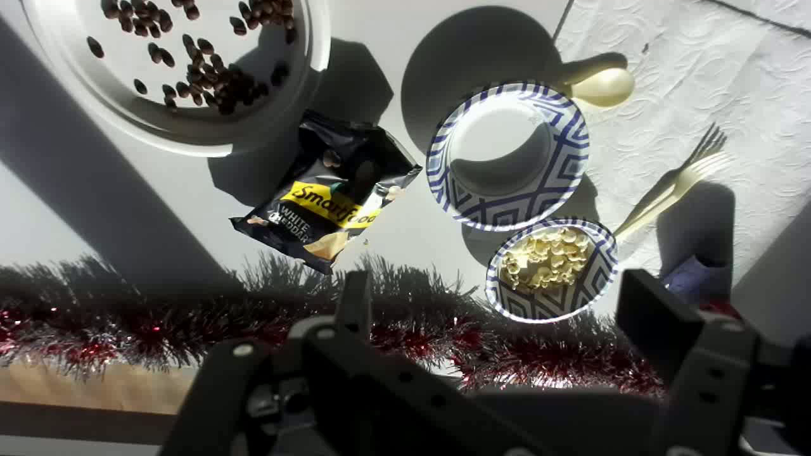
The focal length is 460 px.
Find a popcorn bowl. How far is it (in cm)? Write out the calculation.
Position in the image: (545, 304)
Opposite edges: (486, 276), (617, 266)
Size in the image = √((617 - 486)² + (276 - 266)²) = 131 px
True size ≈ 14.1 cm
Distance = focal length × true size / size in the image = 460 × 14.1 / 131 = 49.5 cm
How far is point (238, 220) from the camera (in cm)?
46.0
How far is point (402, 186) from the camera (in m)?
0.407
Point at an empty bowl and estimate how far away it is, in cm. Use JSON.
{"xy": [507, 152], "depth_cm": 45.7}
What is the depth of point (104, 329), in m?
0.542
